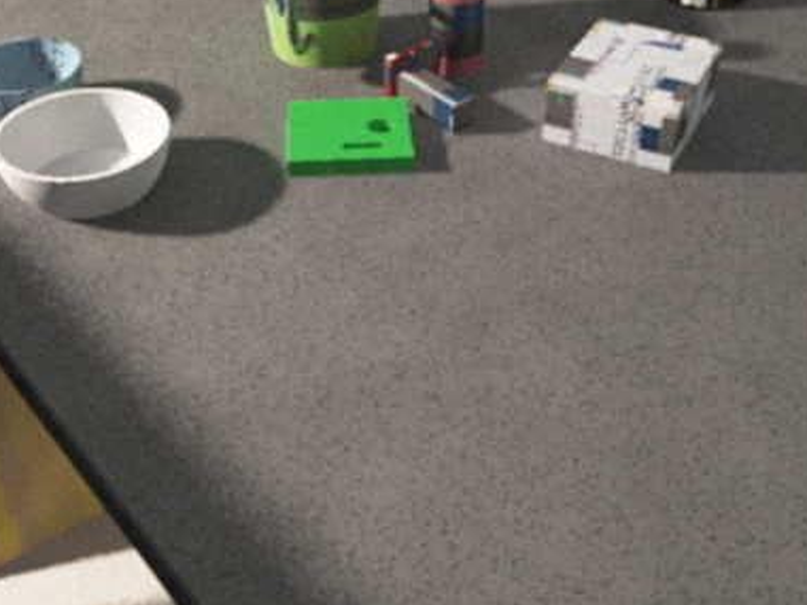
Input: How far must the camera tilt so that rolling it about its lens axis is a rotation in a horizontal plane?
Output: 50°
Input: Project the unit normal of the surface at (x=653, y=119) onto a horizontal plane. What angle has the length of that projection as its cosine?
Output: 0°
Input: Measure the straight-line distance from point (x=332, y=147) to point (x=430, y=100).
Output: 9 cm
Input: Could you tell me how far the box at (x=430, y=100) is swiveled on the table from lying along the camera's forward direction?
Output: 40°
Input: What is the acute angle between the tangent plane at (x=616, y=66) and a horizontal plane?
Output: 0°
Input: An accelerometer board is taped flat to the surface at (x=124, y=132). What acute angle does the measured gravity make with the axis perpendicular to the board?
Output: 61°
